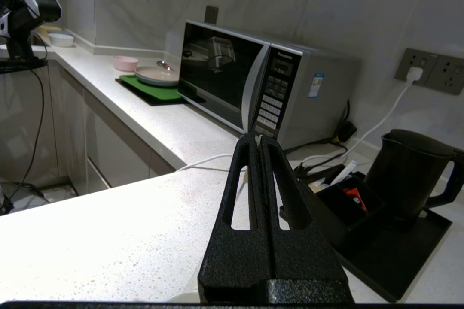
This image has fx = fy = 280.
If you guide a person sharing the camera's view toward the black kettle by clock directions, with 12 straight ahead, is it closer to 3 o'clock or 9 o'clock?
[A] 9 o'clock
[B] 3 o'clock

B

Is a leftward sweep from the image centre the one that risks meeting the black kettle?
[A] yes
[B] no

B

